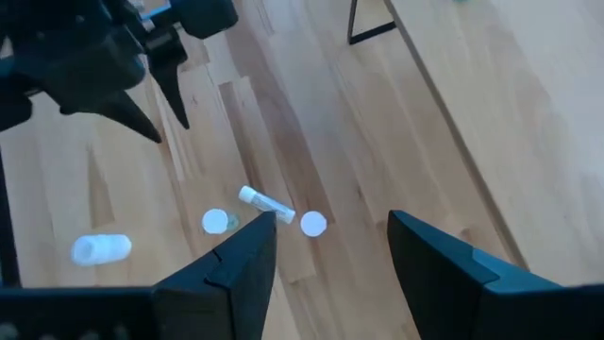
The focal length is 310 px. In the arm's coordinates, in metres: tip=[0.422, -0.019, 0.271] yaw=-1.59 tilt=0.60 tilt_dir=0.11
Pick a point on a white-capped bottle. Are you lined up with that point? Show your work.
White-capped bottle: at (250, 196)
Where the gripper would land, going straight down: (336, 237)
Gap right in the image ≈ -0.108 m
Gap up in the image ≈ 0.050 m
Image right, in the arm's axes = (cos(yaw), sin(yaw)) = (cos(-1.59), sin(-1.59)) = (-0.019, -1.000)
Image up, in the arm's axes = (-sin(yaw), cos(yaw)) = (1.000, -0.019)
Move = gap right * image right + gap up * image up = -0.108 * (-0.019, -1.000) + 0.050 * (1.000, -0.019) = (0.052, 0.107) m
Goal = tip + move = (0.422, -0.019) + (0.052, 0.107) = (0.474, 0.088) m
Length of the move = sqrt(0.052^2 + 0.107^2) = 0.119 m
Lined up (within 0.02 m)? 0.119 >= 0.02, so no
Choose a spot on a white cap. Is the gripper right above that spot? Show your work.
White cap: at (313, 222)
Where the gripper would land, going straight down: (336, 237)
Gap right in the image ≈ -0.024 m
Gap up in the image ≈ 0.015 m
Image right, in the arm's axes = (cos(yaw), sin(yaw)) = (cos(-1.59), sin(-1.59)) = (-0.019, -1.000)
Image up, in the arm's axes = (-sin(yaw), cos(yaw)) = (1.000, -0.019)
Move = gap right * image right + gap up * image up = -0.024 * (-0.019, -1.000) + 0.015 * (1.000, -0.019) = (0.015, 0.024) m
Goal = tip + move = (0.422, -0.019) + (0.015, 0.024) = (0.437, 0.005) m
Length of the move = sqrt(0.015^2 + 0.024^2) = 0.028 m
Lined up (within 0.02 m)? 0.028 >= 0.02, so no
